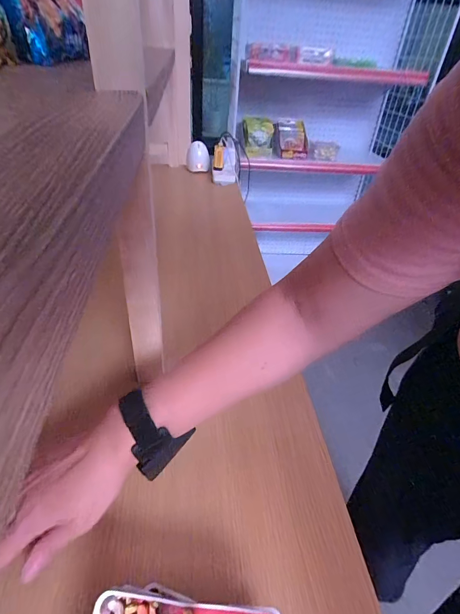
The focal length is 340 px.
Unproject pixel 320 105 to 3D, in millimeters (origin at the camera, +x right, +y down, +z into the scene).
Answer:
(364, -809, 1355)

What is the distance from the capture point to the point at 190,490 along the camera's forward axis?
36.0 centimetres

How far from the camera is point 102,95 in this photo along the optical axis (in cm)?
25.3

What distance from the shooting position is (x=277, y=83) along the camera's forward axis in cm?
121.0

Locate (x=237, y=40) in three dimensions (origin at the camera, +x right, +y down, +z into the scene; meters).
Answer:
(0.029, -0.980, 1.240)

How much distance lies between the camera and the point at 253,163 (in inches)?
51.63

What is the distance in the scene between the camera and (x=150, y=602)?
0.236 m

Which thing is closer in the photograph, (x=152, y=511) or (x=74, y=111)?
(x=74, y=111)

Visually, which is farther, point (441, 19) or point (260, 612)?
point (441, 19)

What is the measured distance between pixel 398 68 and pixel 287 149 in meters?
0.622

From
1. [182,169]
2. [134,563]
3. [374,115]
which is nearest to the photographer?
[134,563]

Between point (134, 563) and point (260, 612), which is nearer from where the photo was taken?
point (260, 612)

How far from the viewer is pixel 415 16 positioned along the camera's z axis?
135.0 centimetres

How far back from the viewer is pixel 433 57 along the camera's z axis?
1.256m

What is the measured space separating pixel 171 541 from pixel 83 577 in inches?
3.06

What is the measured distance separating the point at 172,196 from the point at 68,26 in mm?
753

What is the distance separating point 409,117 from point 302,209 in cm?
55.1

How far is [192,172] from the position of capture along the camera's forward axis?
3.718 feet

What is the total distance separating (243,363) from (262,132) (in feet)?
4.049

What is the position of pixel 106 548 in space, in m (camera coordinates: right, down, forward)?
(-0.112, 0.219, 0.306)

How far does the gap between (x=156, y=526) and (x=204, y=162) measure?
3.531 feet

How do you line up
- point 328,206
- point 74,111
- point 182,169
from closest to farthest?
point 74,111
point 182,169
point 328,206

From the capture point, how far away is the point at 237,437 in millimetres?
401
